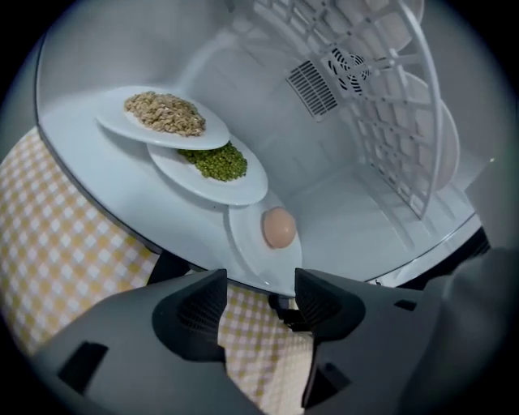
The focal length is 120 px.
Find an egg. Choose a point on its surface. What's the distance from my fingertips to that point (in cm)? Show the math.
Where the fingertips would meet: at (269, 264), depth ≈ 11.0 cm
Egg: at (279, 227), depth ≈ 14.8 cm
Forward = object depth − fingertip depth = 14.8 − 11.0 = 3.8 cm
Right of the fingertips ≈ 1.5 cm
Down from the fingertips ≈ -3.0 cm
Total distance = √(forward² + right² + down²) = √(3.8² + 1.5² + (-3.0)²) = 5.1 cm
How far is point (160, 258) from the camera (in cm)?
8.5
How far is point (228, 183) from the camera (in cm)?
12.5
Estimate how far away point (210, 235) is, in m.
0.101
